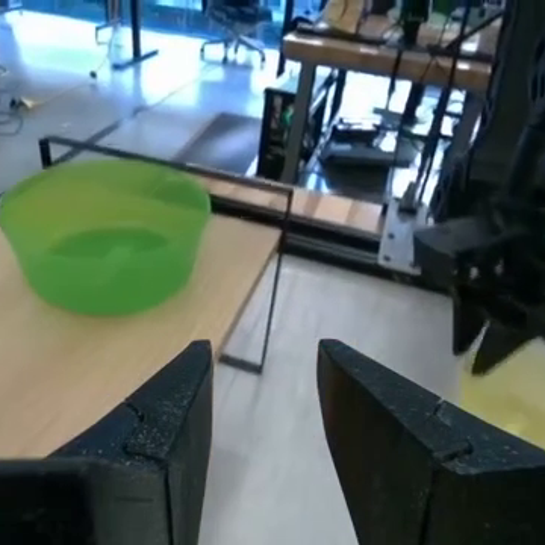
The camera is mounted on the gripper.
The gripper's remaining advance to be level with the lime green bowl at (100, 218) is 21.6 cm.
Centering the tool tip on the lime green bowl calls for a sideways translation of 8.9 cm to the left.
